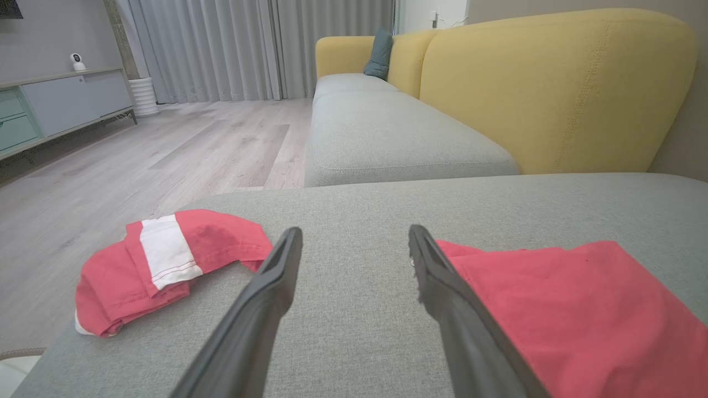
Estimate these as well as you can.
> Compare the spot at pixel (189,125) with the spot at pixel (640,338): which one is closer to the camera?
The spot at pixel (640,338)
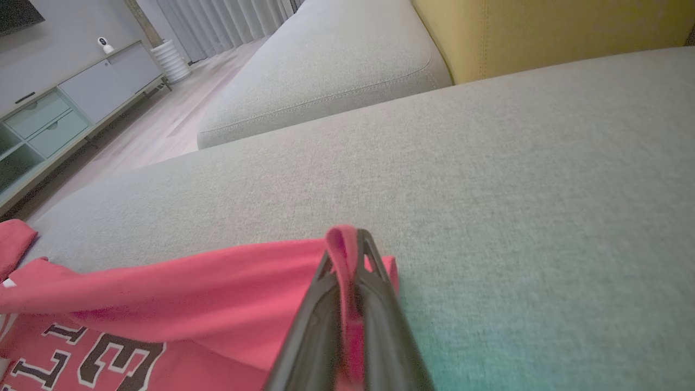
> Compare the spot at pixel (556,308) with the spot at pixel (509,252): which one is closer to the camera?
The spot at pixel (556,308)
